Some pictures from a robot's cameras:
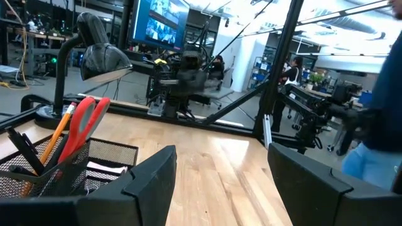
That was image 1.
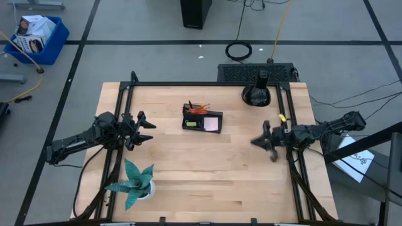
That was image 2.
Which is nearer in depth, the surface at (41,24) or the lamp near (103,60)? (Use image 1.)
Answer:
The lamp near (103,60), by the look of it.
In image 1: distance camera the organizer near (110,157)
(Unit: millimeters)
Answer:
About 415 mm.
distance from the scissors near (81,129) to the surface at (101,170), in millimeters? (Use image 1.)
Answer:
Roughly 172 mm.
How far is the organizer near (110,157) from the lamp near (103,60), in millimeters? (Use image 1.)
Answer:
Estimated: 231 mm.
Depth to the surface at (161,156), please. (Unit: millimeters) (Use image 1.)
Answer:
The camera is 89 mm from the surface at (161,156).
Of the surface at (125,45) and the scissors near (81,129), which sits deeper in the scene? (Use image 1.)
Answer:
The surface at (125,45).
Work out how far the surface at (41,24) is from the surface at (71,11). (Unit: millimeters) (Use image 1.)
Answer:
Roughly 708 mm in a straight line.
